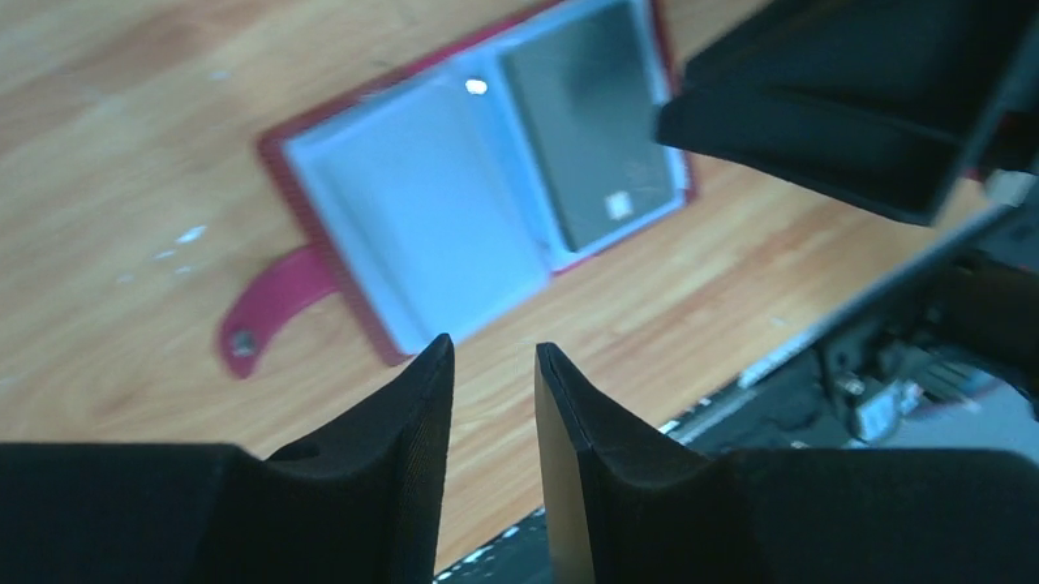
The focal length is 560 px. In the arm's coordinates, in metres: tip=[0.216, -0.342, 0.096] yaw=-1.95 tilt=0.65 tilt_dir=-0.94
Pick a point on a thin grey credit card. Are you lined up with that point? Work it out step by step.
Thin grey credit card: pixel (576, 72)
Spot straight below the gripper: (425, 266)
Gap right in the image ≈ 0.059 m
Gap up in the image ≈ 0.071 m
Image right, in the arm's axes = (cos(yaw), sin(yaw)) = (cos(-1.95), sin(-1.95)) = (-0.370, -0.929)
Image up, in the arm's axes = (-sin(yaw), cos(yaw)) = (0.929, -0.370)
Move = gap right · image right + gap up · image up = 0.059 · (-0.370, -0.929) + 0.071 · (0.929, -0.370) = (0.044, -0.081) m
Goal = tip + move = (0.216, -0.342) + (0.044, -0.081) = (0.260, -0.423) m
Length of the move = √(0.044² + (-0.081)²) = 0.092 m
Lined up (within 0.02 m)? 0.092 ≥ 0.02, so no
